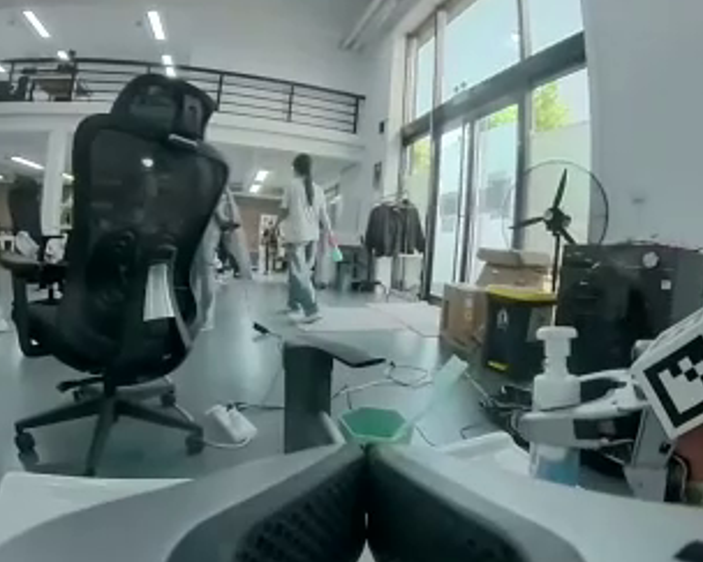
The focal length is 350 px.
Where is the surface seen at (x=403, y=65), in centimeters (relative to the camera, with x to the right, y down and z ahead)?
(93.1, -393.6, 574.0)

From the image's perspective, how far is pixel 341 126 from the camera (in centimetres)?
660.2

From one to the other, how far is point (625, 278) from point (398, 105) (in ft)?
17.789

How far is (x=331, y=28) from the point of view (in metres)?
6.116

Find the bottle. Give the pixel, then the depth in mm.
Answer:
(556, 398), 303 mm

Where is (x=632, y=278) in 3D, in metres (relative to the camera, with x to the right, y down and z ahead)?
(1.291, -0.007, 1.345)

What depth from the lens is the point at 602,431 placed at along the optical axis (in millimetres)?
244

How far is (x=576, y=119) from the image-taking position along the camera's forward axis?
8.918 feet

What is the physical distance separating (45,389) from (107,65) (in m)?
6.324

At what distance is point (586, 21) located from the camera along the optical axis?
2.150 metres

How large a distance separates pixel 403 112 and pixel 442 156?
61.98 inches

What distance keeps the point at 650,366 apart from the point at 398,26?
22.794ft

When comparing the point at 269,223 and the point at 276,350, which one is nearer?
the point at 276,350

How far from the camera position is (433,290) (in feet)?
16.624

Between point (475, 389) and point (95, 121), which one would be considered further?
point (475, 389)

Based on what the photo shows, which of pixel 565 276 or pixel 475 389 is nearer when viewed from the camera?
pixel 565 276

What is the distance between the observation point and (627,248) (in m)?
1.372

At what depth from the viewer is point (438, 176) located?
501.0cm
